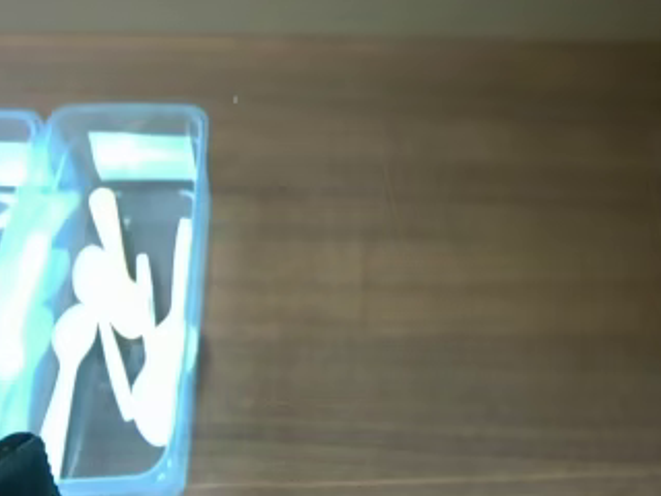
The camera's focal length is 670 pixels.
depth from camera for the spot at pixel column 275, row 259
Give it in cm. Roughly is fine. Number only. 60
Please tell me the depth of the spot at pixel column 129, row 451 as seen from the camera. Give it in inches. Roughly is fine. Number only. 20
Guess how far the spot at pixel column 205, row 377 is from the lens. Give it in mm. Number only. 543
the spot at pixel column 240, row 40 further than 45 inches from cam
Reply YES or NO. NO
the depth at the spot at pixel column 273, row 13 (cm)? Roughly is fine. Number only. 74
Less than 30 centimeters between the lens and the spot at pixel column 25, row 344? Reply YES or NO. NO
